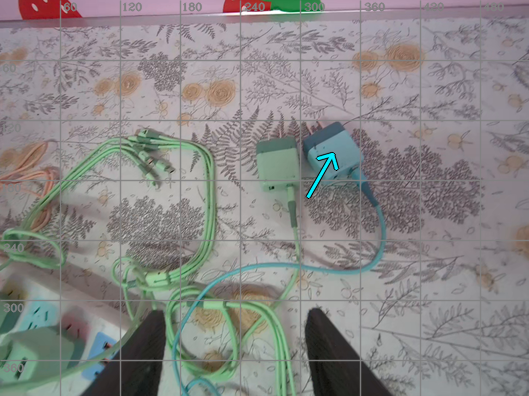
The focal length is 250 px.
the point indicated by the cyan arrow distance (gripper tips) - 185 millimeters
